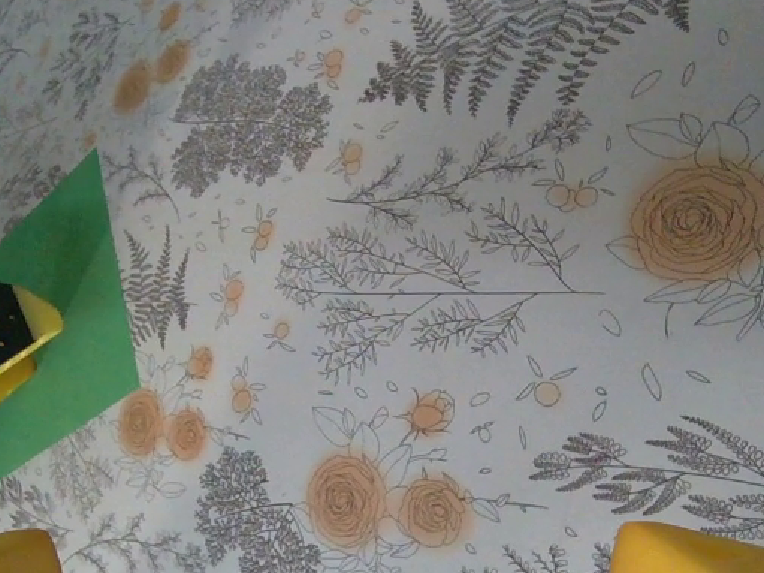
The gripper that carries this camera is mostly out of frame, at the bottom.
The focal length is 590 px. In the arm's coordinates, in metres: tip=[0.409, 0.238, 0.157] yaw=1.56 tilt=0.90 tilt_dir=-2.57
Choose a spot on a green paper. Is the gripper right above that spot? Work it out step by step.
Green paper: pixel (57, 255)
Spot straight below the gripper: (561, 520)
Error right in the picture ≈ -0.334 m
Error up in the picture ≈ 0.184 m
Picture right, in the arm's axes = (cos(yaw), sin(yaw)) = (cos(1.56), sin(1.56)) = (0.011, 1.000)
Picture up, in the arm's axes = (-sin(yaw), cos(yaw)) = (-1.000, 0.011)
Move = error right * picture right + error up * picture up = -0.334 * (0.011, 1.000) + 0.184 * (-1.000, 0.011) = (-0.188, -0.332) m
New position = tip + move = (0.409, 0.238) + (-0.188, -0.332) = (0.221, -0.094) m
Length of the move = sqrt((-0.188)^2 + (-0.332)^2) = 0.382 m
Lined up (within 0.02 m)? 0.382 >= 0.02, so no
